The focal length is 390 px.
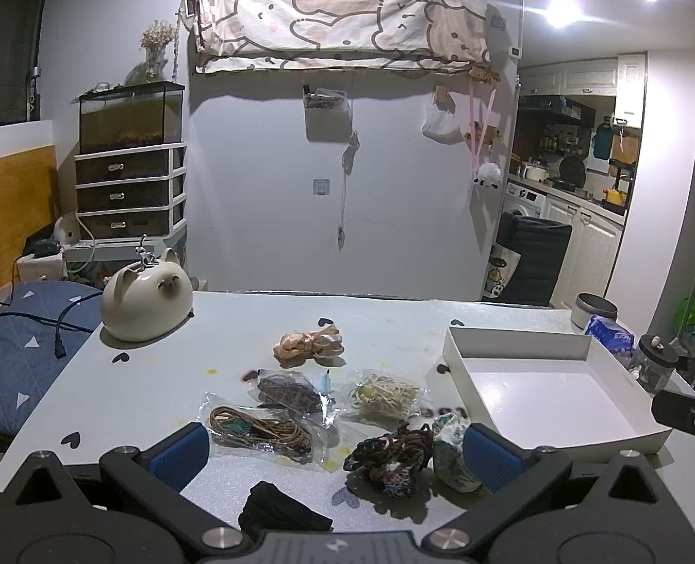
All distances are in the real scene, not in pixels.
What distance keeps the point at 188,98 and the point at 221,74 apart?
5.47 inches

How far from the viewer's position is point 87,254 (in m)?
0.97

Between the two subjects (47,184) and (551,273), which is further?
(551,273)

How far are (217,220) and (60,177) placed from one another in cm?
68.4

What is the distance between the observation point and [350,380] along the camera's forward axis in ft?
1.74

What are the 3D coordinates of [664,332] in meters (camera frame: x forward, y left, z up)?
(1.548, -1.719, -0.197)

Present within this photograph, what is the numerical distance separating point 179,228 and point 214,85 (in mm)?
503

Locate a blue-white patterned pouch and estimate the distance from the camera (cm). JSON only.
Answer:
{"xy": [450, 456], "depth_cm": 34.6}

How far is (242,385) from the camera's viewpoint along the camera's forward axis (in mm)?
497

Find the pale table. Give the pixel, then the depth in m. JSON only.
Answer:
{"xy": [141, 399], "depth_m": 0.439}

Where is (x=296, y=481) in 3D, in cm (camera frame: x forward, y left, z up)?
(35.6, 5.2, -20.5)

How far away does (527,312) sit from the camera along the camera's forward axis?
80.5cm

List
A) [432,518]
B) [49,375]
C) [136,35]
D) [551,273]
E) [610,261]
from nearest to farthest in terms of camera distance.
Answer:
[432,518]
[49,375]
[136,35]
[551,273]
[610,261]

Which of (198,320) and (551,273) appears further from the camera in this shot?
(551,273)

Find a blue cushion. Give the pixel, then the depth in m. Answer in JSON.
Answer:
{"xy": [12, 353], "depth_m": 0.613}

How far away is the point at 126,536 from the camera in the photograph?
46 millimetres

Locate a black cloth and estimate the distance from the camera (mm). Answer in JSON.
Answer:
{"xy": [278, 510], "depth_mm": 285}

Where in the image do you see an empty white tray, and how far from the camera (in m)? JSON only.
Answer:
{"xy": [543, 404], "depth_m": 0.503}

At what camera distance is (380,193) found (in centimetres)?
131.7

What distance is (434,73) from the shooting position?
1.15 metres

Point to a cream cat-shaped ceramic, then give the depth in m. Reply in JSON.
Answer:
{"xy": [146, 304], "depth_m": 0.547}

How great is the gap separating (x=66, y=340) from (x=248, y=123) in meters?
0.87

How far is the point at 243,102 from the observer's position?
1.15 m
